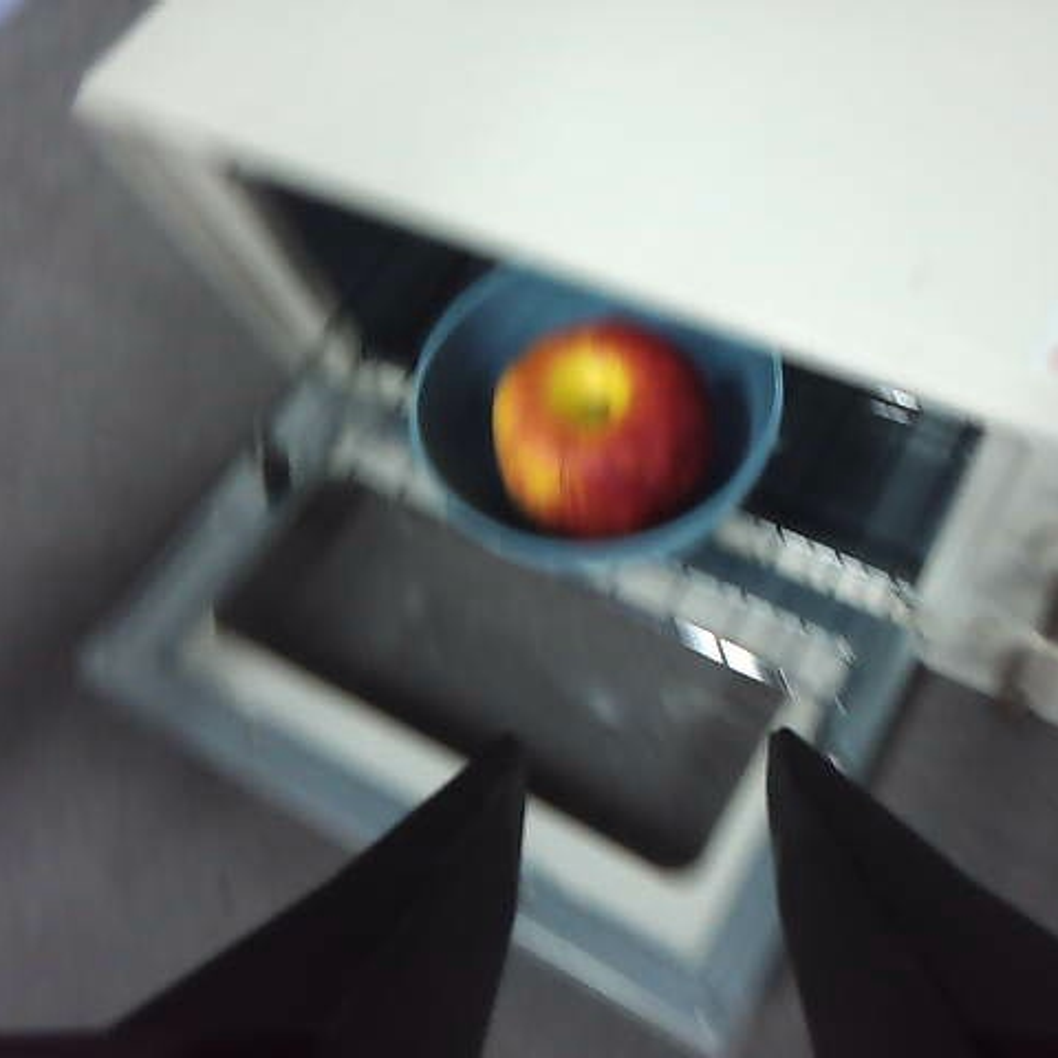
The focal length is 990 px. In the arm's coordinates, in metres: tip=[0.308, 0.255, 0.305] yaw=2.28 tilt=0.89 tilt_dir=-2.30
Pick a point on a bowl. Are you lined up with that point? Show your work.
Bowl: at (452, 422)
Going straight down, the gripper lands at: (754, 974)
Gap right in the picture ≈ -0.086 m
Gap up in the picture ≈ 0.158 m
Picture right, in the arm's axes = (cos(yaw), sin(yaw)) = (cos(2.28), sin(2.28)) = (-0.651, 0.759)
Picture up, in the arm's axes = (-sin(yaw), cos(yaw)) = (-0.759, -0.651)
Move = gap right * picture right + gap up * picture up = -0.086 * (-0.651, 0.759) + 0.158 * (-0.759, -0.651) = (-0.064, -0.168) m
New position = tip + move = (0.308, 0.255) + (-0.064, -0.168) = (0.244, 0.087) m
Length of the move = sqrt((-0.064)^2 + (-0.168)^2) = 0.180 m
Lined up (within 0.02 m)? 0.180 >= 0.02, so no
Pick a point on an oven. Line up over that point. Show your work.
Oven: at (801, 179)
Going straight down, the gripper lands at: (754, 974)
Gap right in the picture ≈ 0.030 m
Gap up in the picture ≈ 0.165 m
Picture right, in the arm's axes = (cos(yaw), sin(yaw)) = (cos(2.28), sin(2.28)) = (-0.651, 0.759)
Picture up, in the arm's axes = (-sin(yaw), cos(yaw)) = (-0.759, -0.651)
Move = gap right * picture right + gap up * picture up = 0.030 * (-0.651, 0.759) + 0.165 * (-0.759, -0.651) = (-0.145, -0.085) m
New position = tip + move = (0.308, 0.255) + (-0.145, -0.085) = (0.163, 0.170) m
Length of the move = sqrt((-0.145)^2 + (-0.085)^2) = 0.168 m
Lined up already (within 0.02 m)? 0.168 >= 0.02, so no
